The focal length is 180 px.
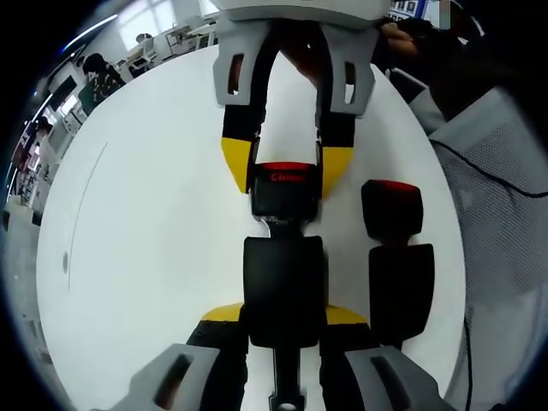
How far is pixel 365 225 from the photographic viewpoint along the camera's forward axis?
14.1cm

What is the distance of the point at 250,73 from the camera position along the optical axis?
0.271 feet

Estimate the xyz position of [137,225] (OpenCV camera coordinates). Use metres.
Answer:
(-0.154, 0.008, 0.147)

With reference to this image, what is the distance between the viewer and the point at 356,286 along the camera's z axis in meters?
0.12

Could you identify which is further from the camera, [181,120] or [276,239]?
[181,120]

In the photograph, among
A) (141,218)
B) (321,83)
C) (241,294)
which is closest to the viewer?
(321,83)

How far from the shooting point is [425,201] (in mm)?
147

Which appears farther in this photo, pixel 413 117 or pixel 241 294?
pixel 413 117

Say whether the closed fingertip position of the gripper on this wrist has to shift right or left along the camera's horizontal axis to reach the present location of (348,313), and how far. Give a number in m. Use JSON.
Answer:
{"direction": "right", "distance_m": 0.033}

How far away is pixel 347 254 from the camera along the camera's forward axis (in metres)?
0.13

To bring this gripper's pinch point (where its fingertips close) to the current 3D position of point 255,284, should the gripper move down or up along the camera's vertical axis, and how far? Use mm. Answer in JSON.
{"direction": "up", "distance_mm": 19}

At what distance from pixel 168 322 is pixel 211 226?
9.8 centimetres

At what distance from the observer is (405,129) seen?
18.2 centimetres

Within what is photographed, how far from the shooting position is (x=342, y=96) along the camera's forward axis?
0.290 feet

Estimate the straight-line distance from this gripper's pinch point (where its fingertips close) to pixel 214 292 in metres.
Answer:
0.06

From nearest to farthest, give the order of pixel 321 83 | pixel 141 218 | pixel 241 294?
pixel 321 83
pixel 241 294
pixel 141 218

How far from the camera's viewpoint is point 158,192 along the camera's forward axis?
0.518 ft

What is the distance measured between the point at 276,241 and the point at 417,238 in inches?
5.21

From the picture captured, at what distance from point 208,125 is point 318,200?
159 millimetres

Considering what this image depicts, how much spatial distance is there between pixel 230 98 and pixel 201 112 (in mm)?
145

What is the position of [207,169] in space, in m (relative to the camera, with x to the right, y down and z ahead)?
(-0.074, -0.047, 0.163)

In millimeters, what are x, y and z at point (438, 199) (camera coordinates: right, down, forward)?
(175, -21, 147)

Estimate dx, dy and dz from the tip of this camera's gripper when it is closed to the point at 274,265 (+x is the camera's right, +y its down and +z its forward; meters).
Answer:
(-0.008, -0.031, -0.012)

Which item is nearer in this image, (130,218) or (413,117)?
(130,218)

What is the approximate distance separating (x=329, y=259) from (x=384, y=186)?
7.1 cm

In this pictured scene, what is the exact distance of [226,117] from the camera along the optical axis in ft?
0.33

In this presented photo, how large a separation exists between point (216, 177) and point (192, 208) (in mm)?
37
